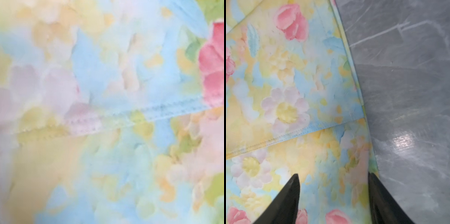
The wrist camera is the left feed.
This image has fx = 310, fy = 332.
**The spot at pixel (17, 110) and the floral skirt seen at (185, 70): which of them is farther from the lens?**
floral skirt seen at (185, 70)

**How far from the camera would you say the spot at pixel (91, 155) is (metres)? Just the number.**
0.124

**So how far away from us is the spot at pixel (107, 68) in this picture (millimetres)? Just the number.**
129

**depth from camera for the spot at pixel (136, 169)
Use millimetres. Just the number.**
133

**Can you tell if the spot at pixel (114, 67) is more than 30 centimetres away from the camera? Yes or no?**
No

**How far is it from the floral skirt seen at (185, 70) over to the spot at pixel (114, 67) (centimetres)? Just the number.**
3.3

